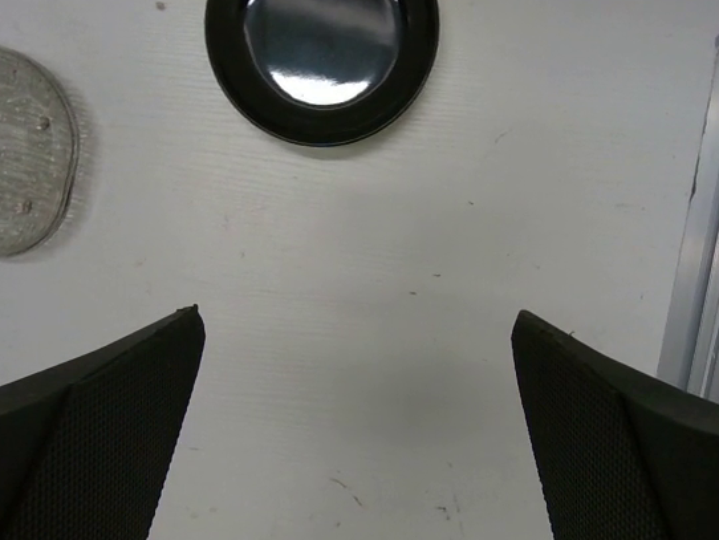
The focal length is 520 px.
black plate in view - Yes
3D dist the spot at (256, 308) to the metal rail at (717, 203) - 14 inches
